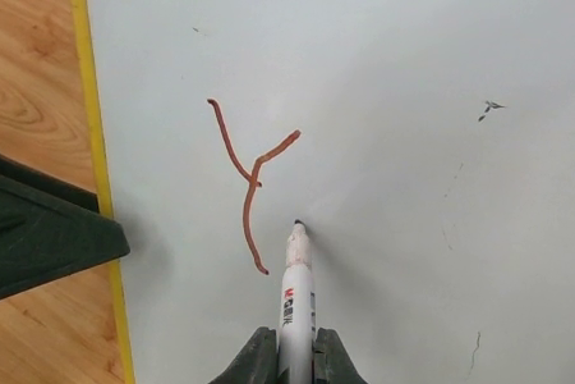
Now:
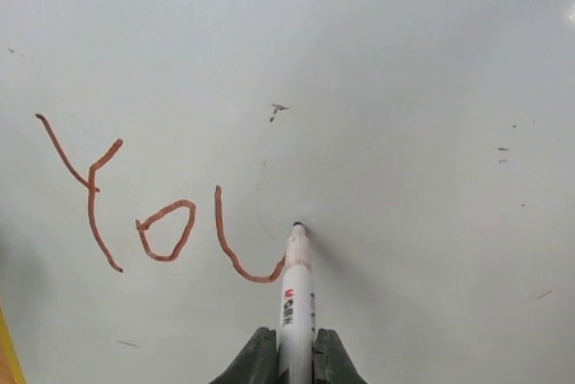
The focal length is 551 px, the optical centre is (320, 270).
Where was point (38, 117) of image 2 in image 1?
[210, 102]
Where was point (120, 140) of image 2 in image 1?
[298, 131]
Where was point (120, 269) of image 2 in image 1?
[266, 271]
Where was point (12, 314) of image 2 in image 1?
[135, 305]
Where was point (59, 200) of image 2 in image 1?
[212, 192]
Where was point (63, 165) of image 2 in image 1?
[226, 156]
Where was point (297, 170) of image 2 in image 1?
[492, 180]
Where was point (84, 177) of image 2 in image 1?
[248, 170]
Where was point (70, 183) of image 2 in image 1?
[230, 175]
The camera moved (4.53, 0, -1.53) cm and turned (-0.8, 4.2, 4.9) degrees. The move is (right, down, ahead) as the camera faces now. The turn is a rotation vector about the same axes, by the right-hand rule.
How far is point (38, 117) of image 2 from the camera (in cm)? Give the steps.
Match in image 1: (210, 102)
Lens distortion: small
With the camera's turn undone = (210, 102) rotated by (0.8, -4.2, -4.9) degrees = (152, 102)
Disparity in x = 152 − 38 = 114 px
Pixels from centre = 152 − 320 = -168 px
Depth = (focal length × move right − pixels from centre × move ahead) ÷ disparity = (551 × 4.53 − (-168) × (-1.53)) ÷ 114 = (2496.03 − 257.04) ÷ 114 = 2238.99 ÷ 114 = 19.6 cm
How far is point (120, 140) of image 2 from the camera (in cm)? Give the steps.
Match in image 1: (298, 131)
Lens distortion: small
With the camera's turn undone = (298, 131) rotated by (0.8, -4.2, -4.9) degrees = (245, 126)
Disparity in x = 245 − 120 = 125 px
Pixels from centre = 245 − 320 = -75 px
Depth = (focal length × move right − pixels from centre × move ahead) ÷ disparity = (551 × 4.53 − (-75) × (-1.53)) ÷ 125 = (2496.03 − 114.75) ÷ 125 = 2381.28 ÷ 125 = 19.1 cm
